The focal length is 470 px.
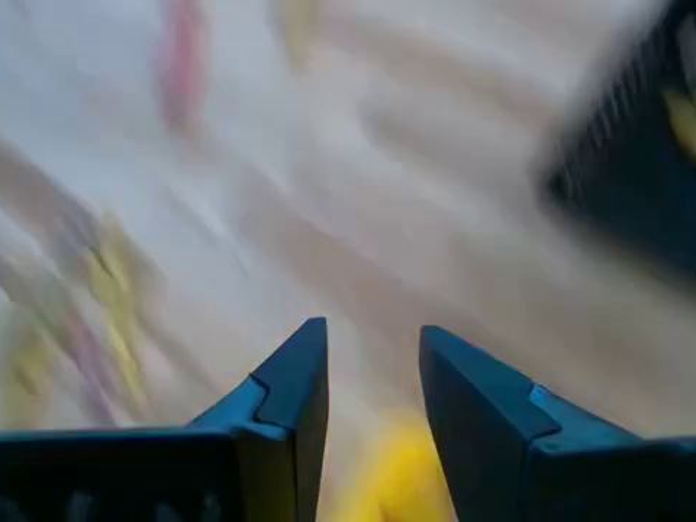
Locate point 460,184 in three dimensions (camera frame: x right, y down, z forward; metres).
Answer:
(0.060, -0.041, 0.255)

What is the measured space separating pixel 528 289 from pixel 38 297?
0.324 m

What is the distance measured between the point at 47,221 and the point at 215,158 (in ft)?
0.471

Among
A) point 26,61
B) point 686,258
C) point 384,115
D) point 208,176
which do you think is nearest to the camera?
point 686,258

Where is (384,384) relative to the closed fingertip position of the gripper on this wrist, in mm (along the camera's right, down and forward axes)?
(11, 47, 141)

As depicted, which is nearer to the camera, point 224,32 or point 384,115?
point 384,115

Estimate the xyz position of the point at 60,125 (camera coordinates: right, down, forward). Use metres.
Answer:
(-0.218, -0.103, 0.351)

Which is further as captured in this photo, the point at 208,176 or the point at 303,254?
the point at 208,176

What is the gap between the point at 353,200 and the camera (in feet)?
0.891

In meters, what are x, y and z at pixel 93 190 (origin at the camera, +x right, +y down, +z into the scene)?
(-0.181, -0.050, 0.330)

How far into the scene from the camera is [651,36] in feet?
0.681

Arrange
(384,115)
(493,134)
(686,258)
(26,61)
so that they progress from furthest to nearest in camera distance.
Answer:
(26,61), (384,115), (493,134), (686,258)

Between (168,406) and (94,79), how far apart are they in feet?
0.810

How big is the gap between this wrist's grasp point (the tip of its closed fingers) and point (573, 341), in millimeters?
156

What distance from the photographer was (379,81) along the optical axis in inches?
10.95

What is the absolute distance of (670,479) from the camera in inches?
1.51

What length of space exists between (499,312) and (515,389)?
173 millimetres

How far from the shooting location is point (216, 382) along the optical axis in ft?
0.916

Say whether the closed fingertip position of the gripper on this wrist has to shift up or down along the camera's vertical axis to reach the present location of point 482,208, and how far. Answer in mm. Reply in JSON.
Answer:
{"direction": "up", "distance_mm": 46}

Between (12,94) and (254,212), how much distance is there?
0.251 m

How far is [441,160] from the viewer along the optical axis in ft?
0.853

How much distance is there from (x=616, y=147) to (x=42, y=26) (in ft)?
1.399

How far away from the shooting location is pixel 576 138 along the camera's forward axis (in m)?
0.240

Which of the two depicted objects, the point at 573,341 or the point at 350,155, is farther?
the point at 350,155

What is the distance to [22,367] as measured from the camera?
0.321m

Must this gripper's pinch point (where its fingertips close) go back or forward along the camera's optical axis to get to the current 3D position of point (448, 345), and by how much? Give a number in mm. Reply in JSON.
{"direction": "back", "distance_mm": 17}

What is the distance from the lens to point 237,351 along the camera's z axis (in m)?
0.278
